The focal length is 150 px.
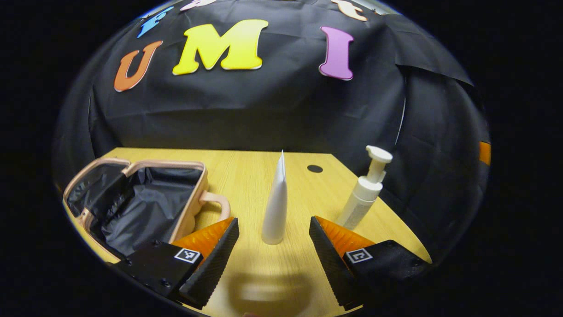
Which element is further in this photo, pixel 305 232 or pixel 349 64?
pixel 349 64

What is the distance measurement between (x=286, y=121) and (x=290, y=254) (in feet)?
1.477

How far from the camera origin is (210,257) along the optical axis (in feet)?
0.206

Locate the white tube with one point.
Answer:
[276,207]

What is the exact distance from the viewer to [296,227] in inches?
9.00

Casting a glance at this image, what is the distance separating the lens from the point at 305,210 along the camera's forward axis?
27.5 centimetres

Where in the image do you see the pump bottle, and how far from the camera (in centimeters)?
(364, 191), 17.1 centimeters

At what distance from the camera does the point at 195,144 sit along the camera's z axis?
488 mm

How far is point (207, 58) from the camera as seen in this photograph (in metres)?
0.338

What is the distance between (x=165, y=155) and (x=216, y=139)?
22.1 centimetres

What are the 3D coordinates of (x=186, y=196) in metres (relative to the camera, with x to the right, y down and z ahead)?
(-0.197, 0.091, 0.248)

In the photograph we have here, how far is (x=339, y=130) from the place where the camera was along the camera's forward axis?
0.545 meters

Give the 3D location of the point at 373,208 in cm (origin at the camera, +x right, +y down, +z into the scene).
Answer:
(22.1, 13.5, 27.9)

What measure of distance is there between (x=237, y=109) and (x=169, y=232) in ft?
1.446

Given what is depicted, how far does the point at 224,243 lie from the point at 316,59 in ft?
1.942

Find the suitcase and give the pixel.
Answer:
(136, 202)

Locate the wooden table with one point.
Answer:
(247, 175)

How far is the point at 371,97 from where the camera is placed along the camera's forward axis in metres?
0.486

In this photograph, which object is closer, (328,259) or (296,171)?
(328,259)

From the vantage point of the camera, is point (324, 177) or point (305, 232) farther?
point (324, 177)

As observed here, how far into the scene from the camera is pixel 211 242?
0.083 meters
